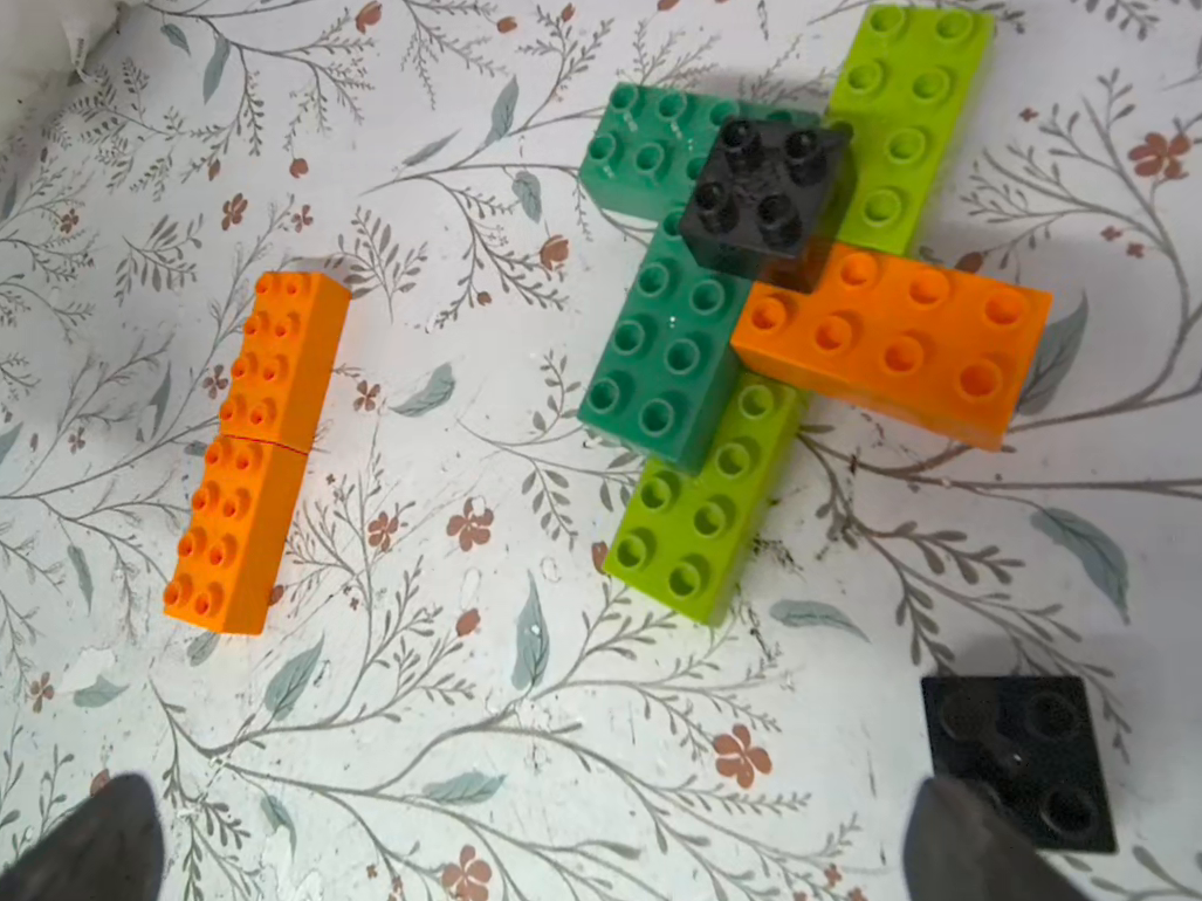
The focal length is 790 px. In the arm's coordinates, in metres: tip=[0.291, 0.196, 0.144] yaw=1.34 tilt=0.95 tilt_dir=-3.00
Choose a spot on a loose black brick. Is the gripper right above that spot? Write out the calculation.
Loose black brick: at (1015, 761)
Spot straight below the gripper: (769, 777)
Error right in the picture ≈ 0.056 m
Error up in the picture ≈ 0.006 m
Picture right, in the arm's axes = (cos(yaw), sin(yaw)) = (cos(1.34), sin(1.34)) = (0.229, 0.973)
Picture up, in the arm's axes = (-sin(yaw), cos(yaw)) = (-0.973, 0.229)
Move = error right × picture right + error up × picture up = 0.056 × (0.229, 0.973) + 0.006 × (-0.973, 0.229) = (0.007, 0.056) m
New position = tip + move = (0.291, 0.196) + (0.007, 0.056) = (0.298, 0.252) m
Distance to move = √(0.007² + 0.056²) = 0.056 m
Lined up (within 0.02 m)? 0.056 ≥ 0.02, so no
